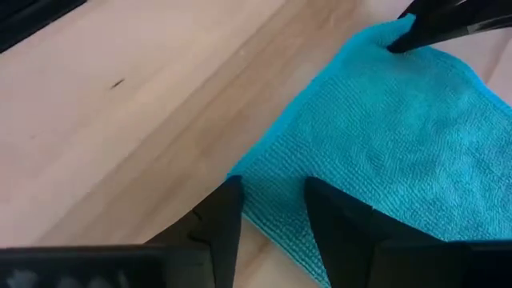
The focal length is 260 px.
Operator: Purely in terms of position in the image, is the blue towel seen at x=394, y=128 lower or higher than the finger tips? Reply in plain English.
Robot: In the image, the blue towel seen at x=394, y=128 appears higher than the finger tips.
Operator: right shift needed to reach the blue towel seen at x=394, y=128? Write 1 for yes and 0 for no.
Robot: 1
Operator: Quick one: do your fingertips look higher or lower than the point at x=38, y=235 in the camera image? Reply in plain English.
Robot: The fingertips are higher in the camera image.
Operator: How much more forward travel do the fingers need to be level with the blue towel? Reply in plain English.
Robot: About 17 mm along the axis.
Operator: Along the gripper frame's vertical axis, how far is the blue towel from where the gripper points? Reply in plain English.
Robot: 21 mm up.
